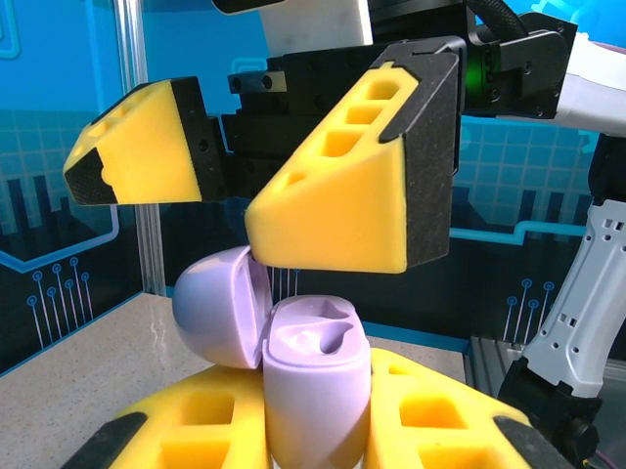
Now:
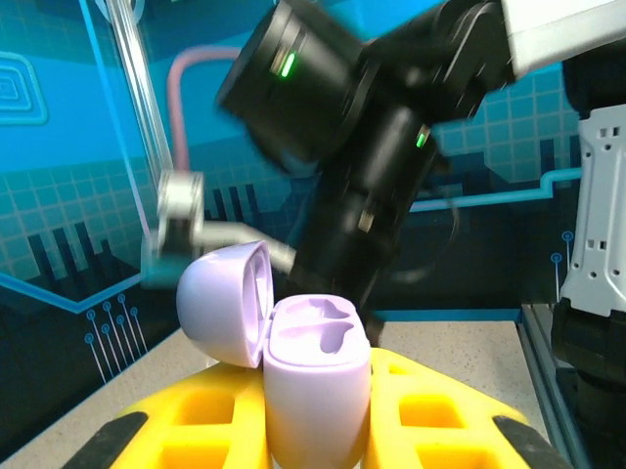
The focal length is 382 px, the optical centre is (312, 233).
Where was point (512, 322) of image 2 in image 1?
[459, 354]
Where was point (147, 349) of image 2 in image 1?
[92, 318]
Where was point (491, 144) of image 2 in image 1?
[478, 182]
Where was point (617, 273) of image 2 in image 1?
[577, 350]
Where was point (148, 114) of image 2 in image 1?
[133, 64]
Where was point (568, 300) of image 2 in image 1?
[526, 360]
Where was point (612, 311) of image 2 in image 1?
[561, 382]
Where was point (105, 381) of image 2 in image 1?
[42, 348]
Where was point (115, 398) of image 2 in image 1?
[53, 369]
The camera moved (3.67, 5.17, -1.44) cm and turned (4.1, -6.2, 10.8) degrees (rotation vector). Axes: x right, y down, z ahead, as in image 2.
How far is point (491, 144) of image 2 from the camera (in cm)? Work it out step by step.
Match in image 1: (478, 182)
Lens distortion: small
Without the rotation = (478, 182) rotated by (-4.1, 6.2, -10.8) degrees = (517, 172)
Disparity in y = 172 - 144 = 28 px
Pixels from centre = 172 - 233 = -61 px
Depth = (focal length * move down - pixels from centre * move ahead) / disparity = (382 * 5.17 - (-61) * (-1.44)) / 28 = (1974.94 - 87.84) / 28 = 1887.1 / 28 = 67.4 cm
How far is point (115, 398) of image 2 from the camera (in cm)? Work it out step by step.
Match in image 1: (53, 369)
Lens distortion: small
Without the rotation = (53, 369) rotated by (-4.1, 6.2, -10.8) degrees = (133, 433)
Disparity in y = 433 - 398 = 35 px
Pixels from centre = 433 - 233 = 200 px
Depth = (focal length * move down - pixels from centre * move ahead) / disparity = (382 * 5.17 - 200 * (-1.44)) / 35 = (1974.94 - (-288)) / 35 = 2262.94 / 35 = 64.7 cm
